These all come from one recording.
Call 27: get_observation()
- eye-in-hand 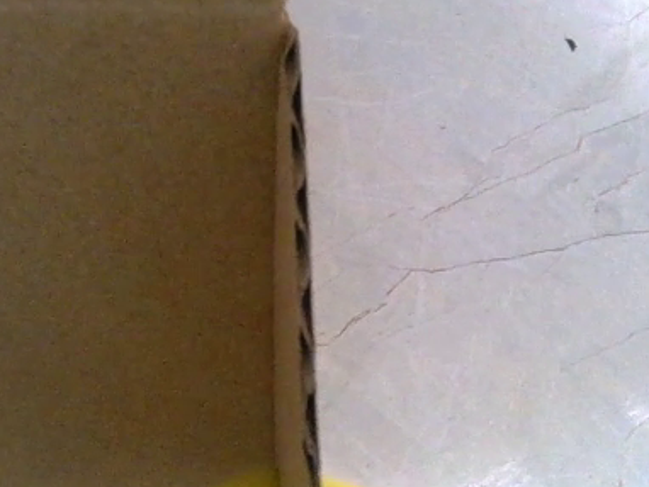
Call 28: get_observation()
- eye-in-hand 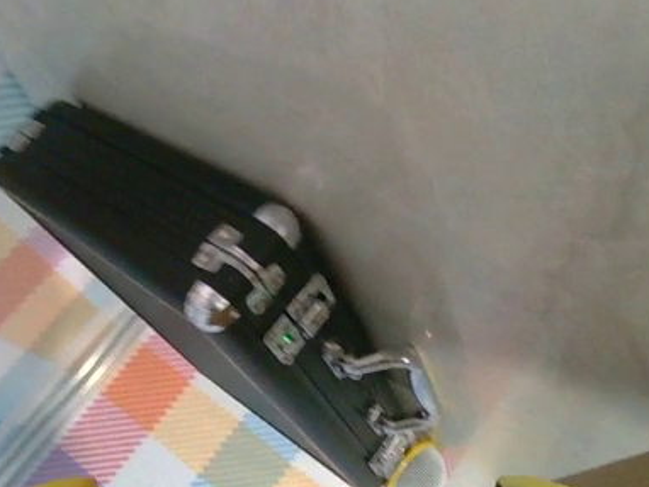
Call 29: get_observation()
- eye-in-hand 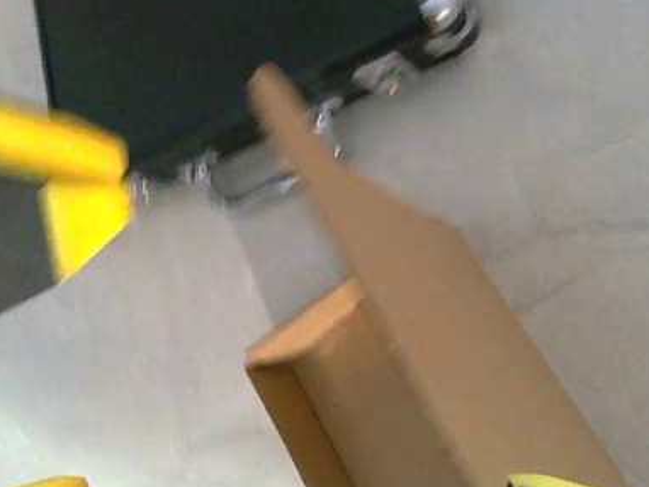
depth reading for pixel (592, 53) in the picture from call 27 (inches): 7.7
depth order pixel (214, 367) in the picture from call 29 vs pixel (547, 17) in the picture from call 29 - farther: pixel (214, 367) in the picture from call 29
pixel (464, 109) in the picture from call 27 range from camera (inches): 7.7
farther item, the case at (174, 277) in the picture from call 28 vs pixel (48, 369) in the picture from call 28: pixel (48, 369) in the picture from call 28
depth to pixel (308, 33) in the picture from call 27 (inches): 7.5
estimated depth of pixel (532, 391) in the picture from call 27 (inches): 8.0
